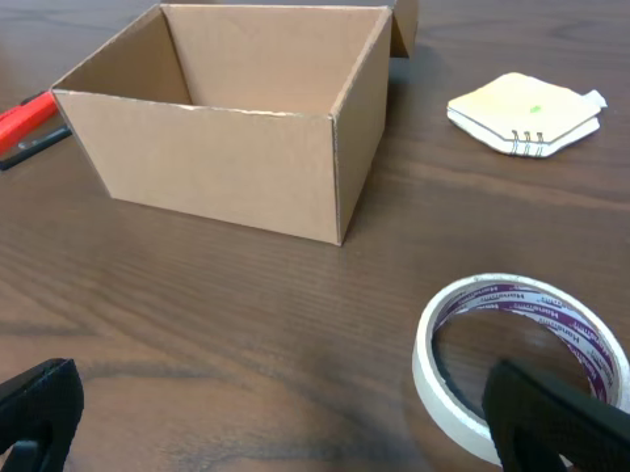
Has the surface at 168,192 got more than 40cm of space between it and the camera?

nope

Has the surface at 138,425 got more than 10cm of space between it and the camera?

yep

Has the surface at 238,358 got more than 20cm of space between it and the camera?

yep

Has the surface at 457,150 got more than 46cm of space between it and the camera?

nope

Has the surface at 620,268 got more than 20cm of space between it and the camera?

yep

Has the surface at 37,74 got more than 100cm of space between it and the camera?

nope

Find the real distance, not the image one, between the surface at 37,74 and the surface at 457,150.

about 49cm

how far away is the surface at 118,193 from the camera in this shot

about 32cm

